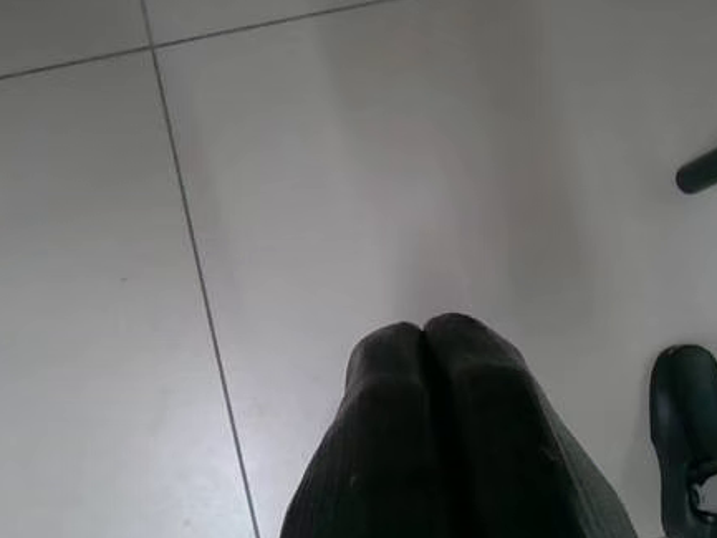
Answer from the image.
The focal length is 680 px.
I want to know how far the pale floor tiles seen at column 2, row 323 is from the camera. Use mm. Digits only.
614
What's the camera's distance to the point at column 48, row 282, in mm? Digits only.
619
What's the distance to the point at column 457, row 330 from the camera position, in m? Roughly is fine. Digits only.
0.09
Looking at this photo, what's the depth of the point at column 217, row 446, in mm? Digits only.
606
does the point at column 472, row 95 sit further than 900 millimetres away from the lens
no
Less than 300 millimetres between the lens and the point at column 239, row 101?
no
